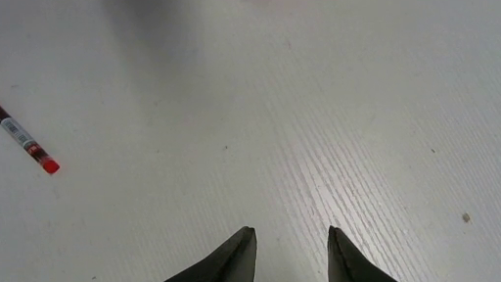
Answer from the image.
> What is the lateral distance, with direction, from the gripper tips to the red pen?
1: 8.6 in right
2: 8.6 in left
2
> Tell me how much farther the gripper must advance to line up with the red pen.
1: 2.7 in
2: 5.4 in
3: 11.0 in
2
